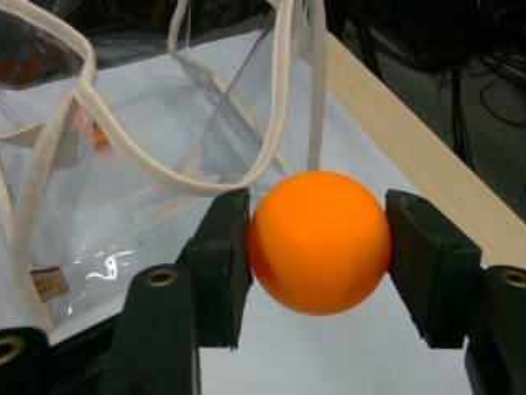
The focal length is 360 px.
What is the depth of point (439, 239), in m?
0.07
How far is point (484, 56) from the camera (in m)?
1.62
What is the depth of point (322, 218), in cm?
8.4
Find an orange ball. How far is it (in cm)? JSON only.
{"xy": [319, 232], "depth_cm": 8.2}
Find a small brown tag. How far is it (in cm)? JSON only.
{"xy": [48, 278], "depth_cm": 24.6}
